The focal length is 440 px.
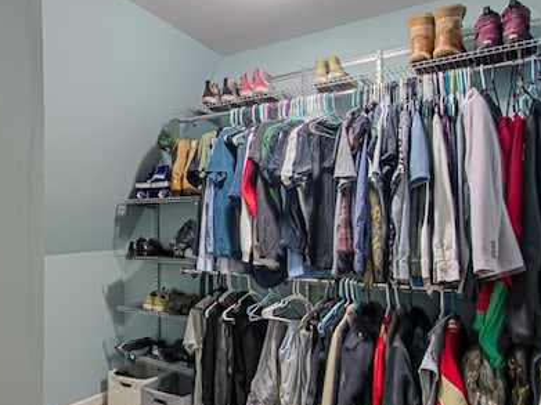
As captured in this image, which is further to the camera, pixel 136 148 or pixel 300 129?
pixel 136 148

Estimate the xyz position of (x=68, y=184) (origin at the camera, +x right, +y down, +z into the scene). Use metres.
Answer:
(-1.26, -0.11, 2.62)

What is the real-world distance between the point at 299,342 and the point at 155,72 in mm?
1799

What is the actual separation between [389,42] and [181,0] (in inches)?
47.4

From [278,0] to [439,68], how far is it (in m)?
0.92

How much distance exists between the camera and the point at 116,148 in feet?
9.04

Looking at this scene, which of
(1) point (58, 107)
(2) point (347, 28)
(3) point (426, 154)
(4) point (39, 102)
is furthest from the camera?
(2) point (347, 28)

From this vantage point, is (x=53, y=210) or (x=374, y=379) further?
(x=53, y=210)

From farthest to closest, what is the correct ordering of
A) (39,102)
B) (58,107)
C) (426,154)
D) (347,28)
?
1. (347,28)
2. (58,107)
3. (426,154)
4. (39,102)

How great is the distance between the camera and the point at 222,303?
8.28 feet

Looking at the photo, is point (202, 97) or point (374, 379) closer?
point (374, 379)

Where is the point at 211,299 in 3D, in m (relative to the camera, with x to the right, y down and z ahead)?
(-0.37, 0.59, 2.63)

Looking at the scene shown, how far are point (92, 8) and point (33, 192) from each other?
1.92 metres

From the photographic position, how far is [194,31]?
2731 mm

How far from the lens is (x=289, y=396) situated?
2.14 m

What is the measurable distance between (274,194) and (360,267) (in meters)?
0.56

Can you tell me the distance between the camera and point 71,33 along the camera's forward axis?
213cm

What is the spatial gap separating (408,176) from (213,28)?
1.58 m

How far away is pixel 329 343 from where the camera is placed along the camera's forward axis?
207 centimetres

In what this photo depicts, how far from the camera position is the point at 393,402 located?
1.83 m

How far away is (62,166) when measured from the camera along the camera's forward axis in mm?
2513

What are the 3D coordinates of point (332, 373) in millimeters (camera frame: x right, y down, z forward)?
(270, 768, 1997)

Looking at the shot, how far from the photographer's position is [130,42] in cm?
243
